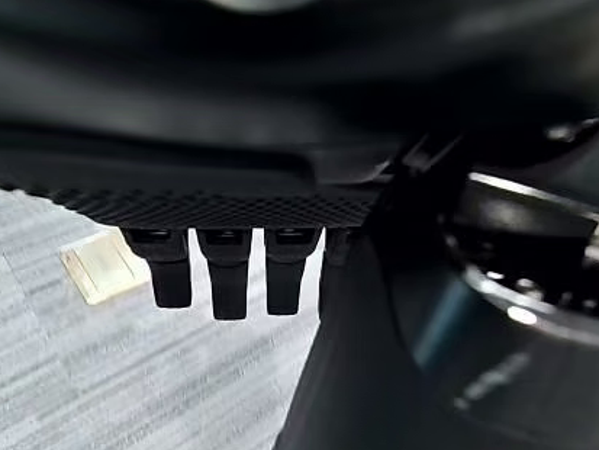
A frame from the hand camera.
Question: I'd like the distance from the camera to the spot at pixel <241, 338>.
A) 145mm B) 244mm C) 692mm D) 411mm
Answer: C)

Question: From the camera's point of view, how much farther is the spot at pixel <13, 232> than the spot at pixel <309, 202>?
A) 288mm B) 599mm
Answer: B)

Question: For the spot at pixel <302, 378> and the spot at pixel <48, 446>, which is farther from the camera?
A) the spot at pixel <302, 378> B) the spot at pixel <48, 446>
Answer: B)

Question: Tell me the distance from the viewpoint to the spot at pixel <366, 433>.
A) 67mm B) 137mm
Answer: A)

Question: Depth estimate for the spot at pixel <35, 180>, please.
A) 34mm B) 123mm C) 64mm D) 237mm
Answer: C)

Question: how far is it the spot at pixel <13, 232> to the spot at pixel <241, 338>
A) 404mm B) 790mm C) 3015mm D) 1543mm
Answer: A)

